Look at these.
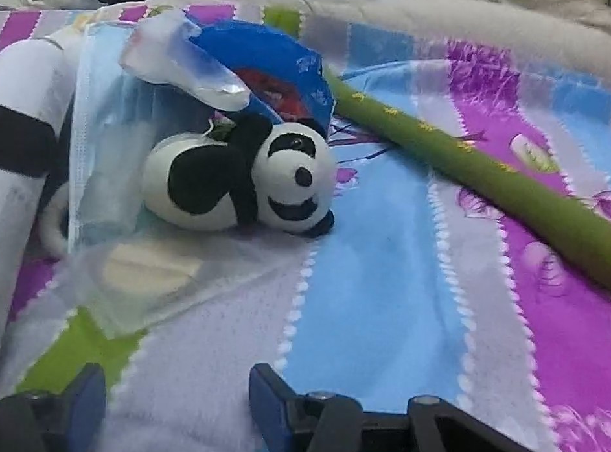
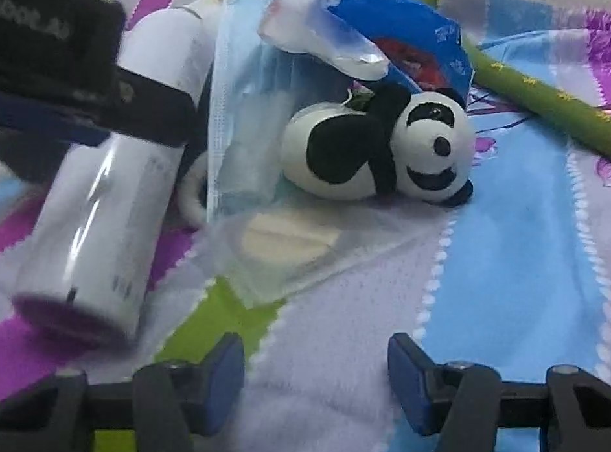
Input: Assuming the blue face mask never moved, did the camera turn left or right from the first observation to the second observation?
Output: left
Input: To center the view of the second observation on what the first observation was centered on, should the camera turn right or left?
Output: right
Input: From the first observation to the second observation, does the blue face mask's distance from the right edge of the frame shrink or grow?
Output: shrink
